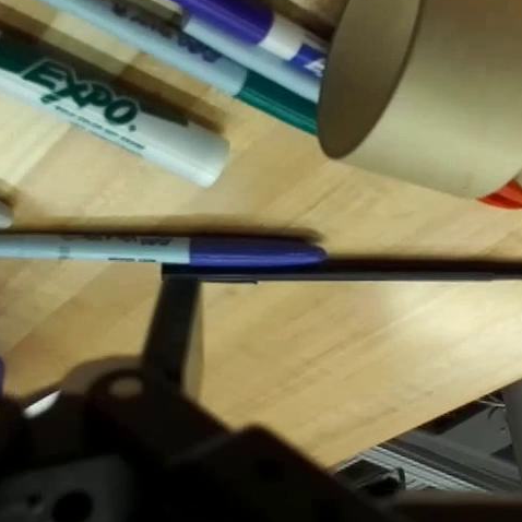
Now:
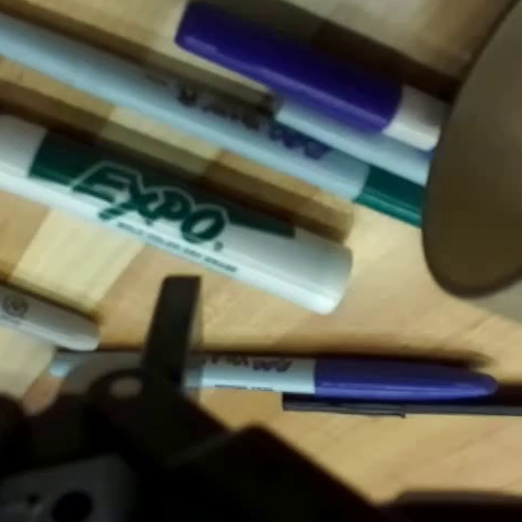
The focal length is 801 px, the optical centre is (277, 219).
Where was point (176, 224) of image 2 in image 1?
[100, 109]
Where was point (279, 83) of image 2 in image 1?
[191, 4]
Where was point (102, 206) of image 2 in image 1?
[43, 93]
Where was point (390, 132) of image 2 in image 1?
[264, 45]
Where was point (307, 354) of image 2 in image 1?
[184, 233]
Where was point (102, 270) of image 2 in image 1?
[25, 154]
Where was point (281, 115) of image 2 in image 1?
[187, 28]
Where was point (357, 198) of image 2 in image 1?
[237, 94]
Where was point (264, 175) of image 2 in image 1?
[167, 78]
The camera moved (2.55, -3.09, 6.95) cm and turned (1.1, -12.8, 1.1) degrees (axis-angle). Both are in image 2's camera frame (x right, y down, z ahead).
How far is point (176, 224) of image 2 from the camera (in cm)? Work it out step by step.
In image 1: (100, 109)
Lens distortion: small
Without the rotation = (100, 109) rotated by (-1.1, 12.8, -1.1) degrees = (280, 129)
Parallax in x = 280 - 176 = 104 px
Pixels from centre = 280 - 277 = 3 px
Depth = (focal length × move right - pixels from centre × move ahead) / parallax = (801 × 2.55 - 3 × 6.95) / 104 = (2042.55 - 20.85) / 104 = 2021.7 / 104 = 19.4 cm
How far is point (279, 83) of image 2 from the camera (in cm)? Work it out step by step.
In image 1: (191, 4)
Lens distortion: small
Without the rotation = (191, 4) rotated by (-1.1, 12.8, -1.1) degrees = (367, 20)
Parallax in x = 367 - 279 = 88 px
Pixels from centre = 367 - 277 = 90 px
Depth = (focal length × move right - pixels from centre × move ahead) / parallax = (801 × 2.55 - 90 × 6.95) / 88 = (2042.55 - 625.5) / 88 = 1417.05 / 88 = 16.1 cm
